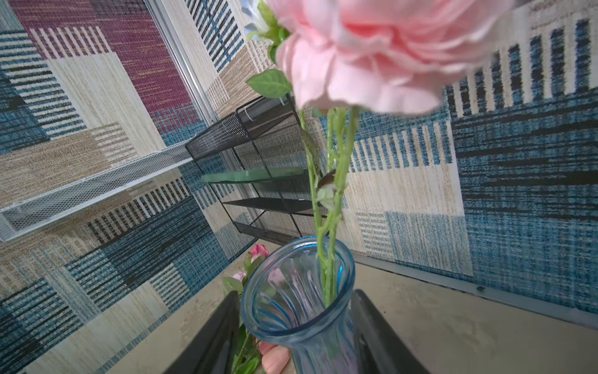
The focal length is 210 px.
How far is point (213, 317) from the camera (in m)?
0.077
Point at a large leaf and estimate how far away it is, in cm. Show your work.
Pixel: (268, 83)
Endpoints: (261, 72), (278, 97)
Size in pixels = sqrt((278 - 261)**2 + (97 - 72)**2) = 30 px
True size ~ 3.2 cm
Distance from the camera = focal length * true size / size in pixels = 210 * 3.2 / 30 = 22.4 cm
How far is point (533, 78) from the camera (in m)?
0.224
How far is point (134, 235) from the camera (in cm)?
58.8
